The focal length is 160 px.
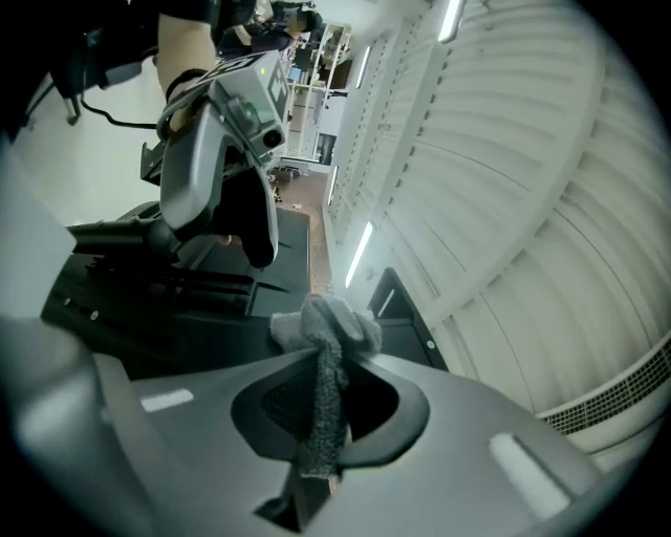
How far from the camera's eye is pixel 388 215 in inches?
86.69

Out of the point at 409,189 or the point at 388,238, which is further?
the point at 388,238

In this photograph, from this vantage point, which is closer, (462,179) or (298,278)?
(298,278)

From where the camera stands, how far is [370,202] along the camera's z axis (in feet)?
8.997

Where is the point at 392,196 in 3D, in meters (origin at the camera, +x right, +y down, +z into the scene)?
(0.815, -1.034, 2.101)

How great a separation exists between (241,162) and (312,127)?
5063mm

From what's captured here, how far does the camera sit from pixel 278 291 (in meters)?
0.282

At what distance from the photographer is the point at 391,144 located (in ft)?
6.799

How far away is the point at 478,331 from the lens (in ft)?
2.742

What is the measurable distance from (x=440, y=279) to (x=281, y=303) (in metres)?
1.417

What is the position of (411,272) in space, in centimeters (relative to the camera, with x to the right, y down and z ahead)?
(83.4, 4.4, 165.3)

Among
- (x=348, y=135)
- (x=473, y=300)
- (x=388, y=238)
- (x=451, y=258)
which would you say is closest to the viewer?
(x=473, y=300)

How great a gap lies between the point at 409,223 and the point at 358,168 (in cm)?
222.3

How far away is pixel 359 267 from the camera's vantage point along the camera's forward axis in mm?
2204

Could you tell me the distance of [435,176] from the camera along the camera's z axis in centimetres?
132.2

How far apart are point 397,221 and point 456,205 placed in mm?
892

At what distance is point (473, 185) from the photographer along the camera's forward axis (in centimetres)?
93.1
